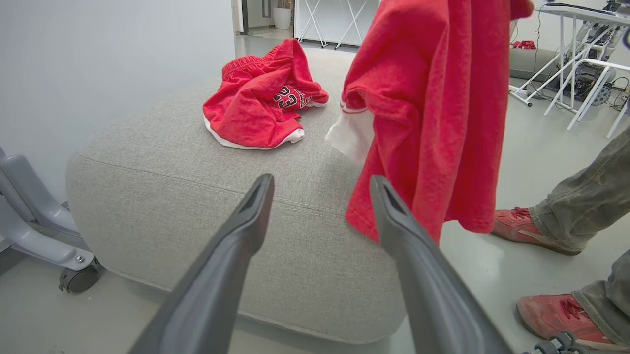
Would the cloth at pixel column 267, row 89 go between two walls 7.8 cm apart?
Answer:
No.
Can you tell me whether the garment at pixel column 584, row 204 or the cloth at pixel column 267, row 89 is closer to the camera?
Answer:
cloth
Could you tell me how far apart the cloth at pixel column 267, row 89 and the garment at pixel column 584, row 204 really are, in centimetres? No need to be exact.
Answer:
82
